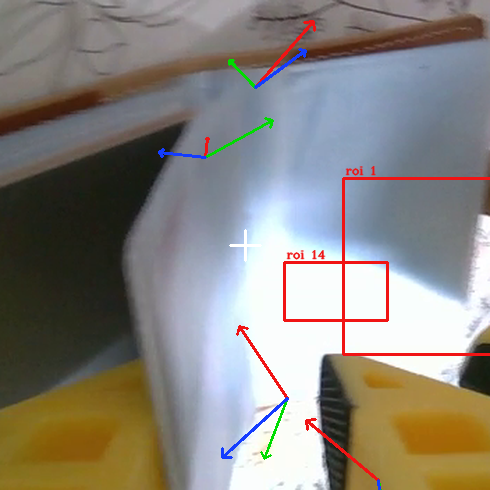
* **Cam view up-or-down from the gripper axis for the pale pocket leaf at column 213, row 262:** up
